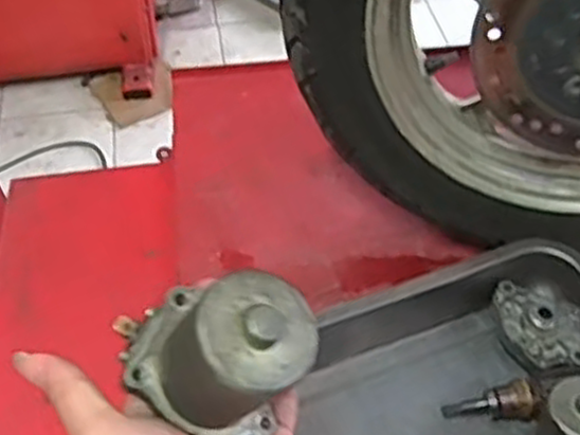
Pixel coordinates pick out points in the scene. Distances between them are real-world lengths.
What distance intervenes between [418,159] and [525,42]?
132mm

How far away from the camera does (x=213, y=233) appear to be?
2.348 ft

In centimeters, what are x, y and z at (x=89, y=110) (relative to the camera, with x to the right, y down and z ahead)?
(-34.0, -18.0, 130.0)

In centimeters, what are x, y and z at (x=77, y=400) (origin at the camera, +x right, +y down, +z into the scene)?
(-9.0, 7.7, 33.5)

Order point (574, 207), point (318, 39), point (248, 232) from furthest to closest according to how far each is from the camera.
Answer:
point (248, 232) > point (574, 207) > point (318, 39)

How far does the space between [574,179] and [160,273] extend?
35.1 centimetres

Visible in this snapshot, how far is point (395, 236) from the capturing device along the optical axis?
721 mm

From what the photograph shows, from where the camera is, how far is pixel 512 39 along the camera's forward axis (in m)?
0.540

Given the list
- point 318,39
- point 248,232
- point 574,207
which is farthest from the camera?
point 248,232

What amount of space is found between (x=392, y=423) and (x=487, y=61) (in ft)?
0.878

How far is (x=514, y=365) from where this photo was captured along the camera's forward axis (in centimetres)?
64.6

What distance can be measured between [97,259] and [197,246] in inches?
3.82

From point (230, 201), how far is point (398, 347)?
0.208 meters

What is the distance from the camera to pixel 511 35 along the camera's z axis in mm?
539

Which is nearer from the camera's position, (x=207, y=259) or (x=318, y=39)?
(x=318, y=39)

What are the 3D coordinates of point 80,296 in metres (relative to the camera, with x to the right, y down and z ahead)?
(-0.187, 0.070, 0.695)

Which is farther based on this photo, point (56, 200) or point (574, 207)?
point (56, 200)

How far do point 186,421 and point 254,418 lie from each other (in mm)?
31

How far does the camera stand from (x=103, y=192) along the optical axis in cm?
77.1

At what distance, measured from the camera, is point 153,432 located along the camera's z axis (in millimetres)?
323

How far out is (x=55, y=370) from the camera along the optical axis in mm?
348

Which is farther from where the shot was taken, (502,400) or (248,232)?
(248,232)

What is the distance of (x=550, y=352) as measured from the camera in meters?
0.625
